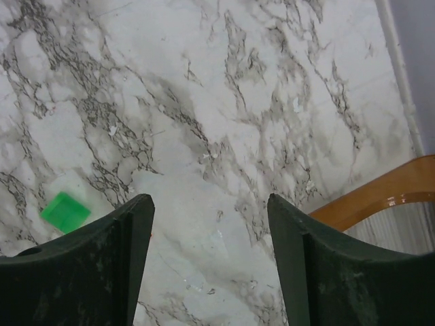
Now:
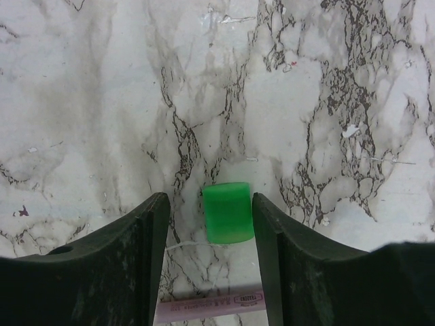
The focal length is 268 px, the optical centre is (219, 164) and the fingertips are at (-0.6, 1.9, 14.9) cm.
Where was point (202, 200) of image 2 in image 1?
[43, 214]
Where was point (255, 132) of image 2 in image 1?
[54, 158]
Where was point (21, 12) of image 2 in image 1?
out of view
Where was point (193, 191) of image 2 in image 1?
[34, 211]
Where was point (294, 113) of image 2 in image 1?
[72, 136]
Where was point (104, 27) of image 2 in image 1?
out of view
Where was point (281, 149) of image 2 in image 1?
[76, 160]
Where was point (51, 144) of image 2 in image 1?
out of view
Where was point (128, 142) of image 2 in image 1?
out of view
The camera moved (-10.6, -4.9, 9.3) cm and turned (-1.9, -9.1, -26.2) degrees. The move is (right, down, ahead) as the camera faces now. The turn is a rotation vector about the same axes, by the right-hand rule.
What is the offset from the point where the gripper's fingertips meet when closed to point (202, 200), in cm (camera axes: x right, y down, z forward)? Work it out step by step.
Same point in image 1: (43, 214)
Lens distortion: small
Without the rotation = (43, 214) rotated by (1.9, 9.1, 26.2) degrees = (96, 135)
Shift in x = 96 - 202 = -106 px
Pixels from centre = 96 - 219 = -123 px
Depth = (focal length × move right - pixels from centre × move ahead) / shift = (268 × (-10.6) - (-123) × 9.3) / (-106) = (-2840.8 - (-1143.9)) / (-106) = -1696.9 / (-106) = 16.0 cm
Right of the camera = (x - centre x) × depth / focal length = (202 - 219) × 16.0 / 268 = -1.0 cm
Down from the camera = (y - centre y) × depth / focal length = (200 - 164) × 16.0 / 268 = 2.1 cm
Offset = (right, down, depth) - fingertips = (-1.0, 2.1, 16.0) - (-0.6, 1.9, 14.9) = (-0.4, 0.2, 1.1) cm
Is that point where the fingertips would close? maybe
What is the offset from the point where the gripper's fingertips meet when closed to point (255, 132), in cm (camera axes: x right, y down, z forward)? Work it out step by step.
Same point in image 1: (54, 158)
Lens distortion: small
Without the rotation = (54, 158) rotated by (1.9, 9.1, 26.2) degrees = (125, 92)
Shift in x = 125 - 255 = -130 px
Pixels from centre = 125 - 219 = -94 px
Depth = (focal length × move right - pixels from centre × move ahead) / shift = (268 × (-10.6) - (-94) × 9.3) / (-130) = (-2840.8 - (-874.2)) / (-130) = -1966.6 / (-130) = 15.1 cm
Right of the camera = (x - centre x) × depth / focal length = (255 - 219) × 15.1 / 268 = 2.0 cm
Down from the camera = (y - centre y) × depth / focal length = (132 - 164) × 15.1 / 268 = -1.8 cm
Offset = (right, down, depth) - fingertips = (2.0, -1.8, 15.1) - (-0.6, 1.9, 14.9) = (2.6, -3.7, 0.2) cm
Is that point where the fingertips would close? no
